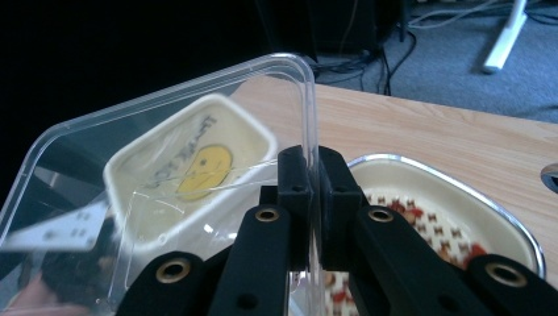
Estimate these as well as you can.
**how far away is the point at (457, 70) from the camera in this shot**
4.4 feet.

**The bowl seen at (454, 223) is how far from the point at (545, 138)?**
0.8 feet.

